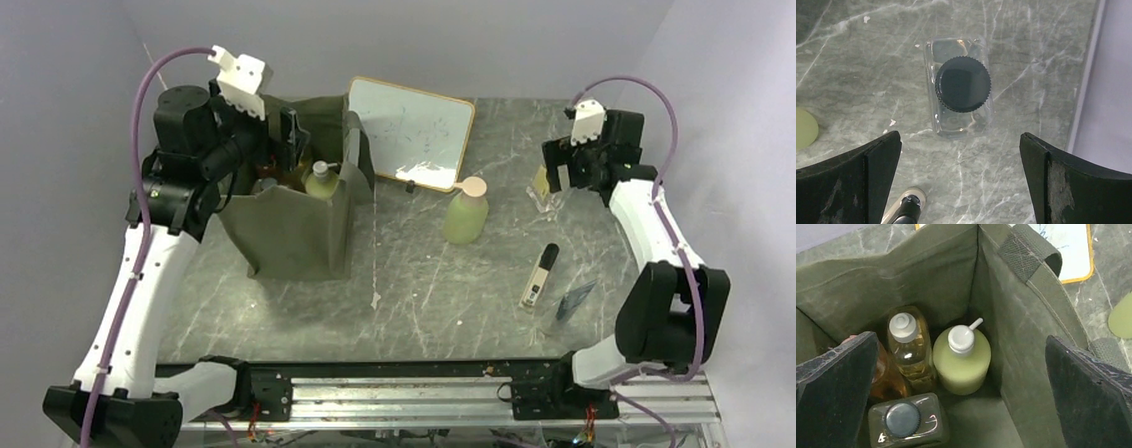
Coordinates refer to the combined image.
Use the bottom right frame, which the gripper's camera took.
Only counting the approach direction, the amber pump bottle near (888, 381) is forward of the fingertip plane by 73 millimetres.
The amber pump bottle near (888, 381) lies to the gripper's left.
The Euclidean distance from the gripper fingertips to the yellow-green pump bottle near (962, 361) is 236 millimetres.
